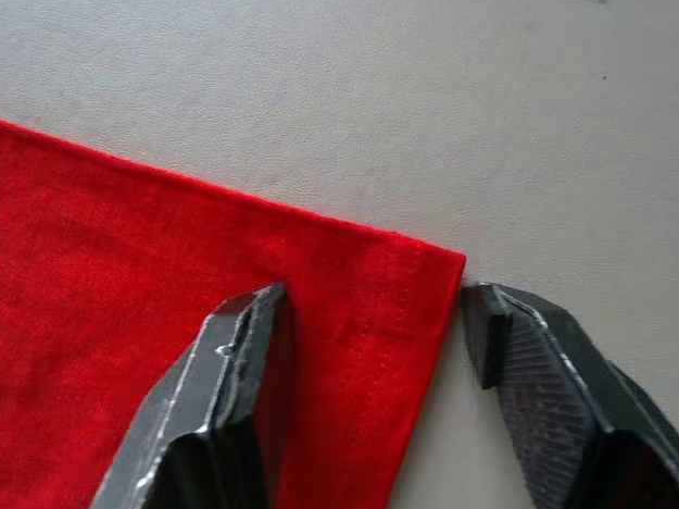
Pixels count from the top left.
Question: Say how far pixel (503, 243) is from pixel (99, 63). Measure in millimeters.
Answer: Around 112 millimeters, point to point.

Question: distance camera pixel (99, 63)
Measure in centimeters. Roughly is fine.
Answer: Estimated at 11 centimeters.

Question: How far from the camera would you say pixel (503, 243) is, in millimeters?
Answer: 99 millimeters or so.

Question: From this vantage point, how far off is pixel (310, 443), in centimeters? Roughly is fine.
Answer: The depth is 9 centimeters.

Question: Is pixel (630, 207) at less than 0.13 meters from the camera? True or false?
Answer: true

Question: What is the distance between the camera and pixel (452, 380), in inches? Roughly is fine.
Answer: Depth: 4 inches.

